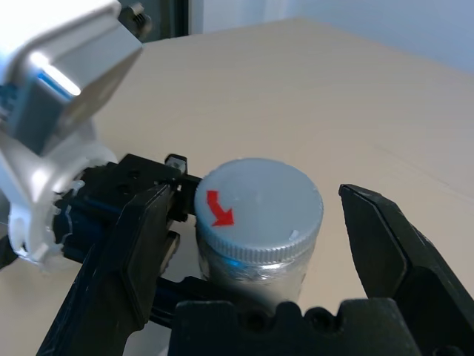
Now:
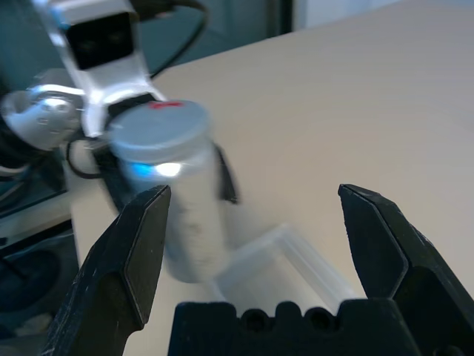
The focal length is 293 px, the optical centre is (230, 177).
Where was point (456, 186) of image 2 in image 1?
hidden
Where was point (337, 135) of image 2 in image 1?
[263, 157]
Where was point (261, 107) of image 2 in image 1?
[171, 120]
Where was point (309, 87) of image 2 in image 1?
[223, 98]
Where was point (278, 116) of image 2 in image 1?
[194, 133]
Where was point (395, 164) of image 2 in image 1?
[326, 191]
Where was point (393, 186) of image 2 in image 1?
[331, 218]
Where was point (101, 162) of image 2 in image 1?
moved
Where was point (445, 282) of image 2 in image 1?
on the gripper
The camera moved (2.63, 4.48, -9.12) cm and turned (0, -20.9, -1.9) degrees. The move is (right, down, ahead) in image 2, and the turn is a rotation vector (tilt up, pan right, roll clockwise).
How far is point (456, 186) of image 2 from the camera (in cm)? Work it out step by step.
Same point in image 1: hidden, so can't triangulate
Estimated depth ≈ 36.6 cm
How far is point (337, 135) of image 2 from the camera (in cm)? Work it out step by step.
Same point in image 1: (263, 157)
Lens distortion: small
Corrected for the turn = (263, 157) rotated by (0, 20.9, 1.9) degrees = (382, 158)
Parallax in x = 382 - 337 = 45 px
Pixels from centre = 382 - 230 = 152 px
Depth = (focal length · move right - pixels from centre · move ahead) / parallax = (293 · 2.63 - 152 · (-9.12)) / 45 = (770.59 - (-1386.24)) / 45 = 2156.83 / 45 = 47.9 cm
